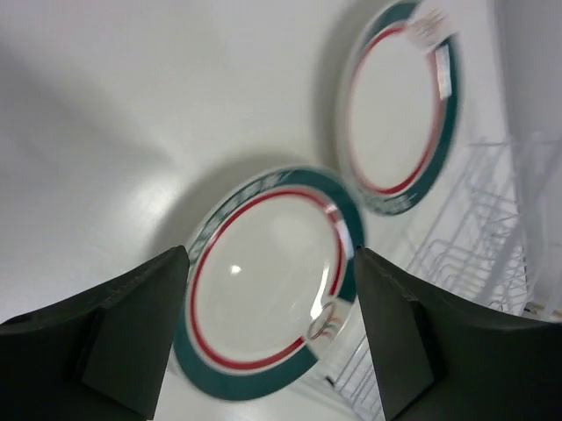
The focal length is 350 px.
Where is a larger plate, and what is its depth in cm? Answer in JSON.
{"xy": [270, 298], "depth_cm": 29.4}
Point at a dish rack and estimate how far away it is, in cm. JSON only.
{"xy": [475, 259], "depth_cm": 59.1}
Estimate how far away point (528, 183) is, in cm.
71.1
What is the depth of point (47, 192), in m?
0.18
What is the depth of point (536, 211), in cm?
75.7
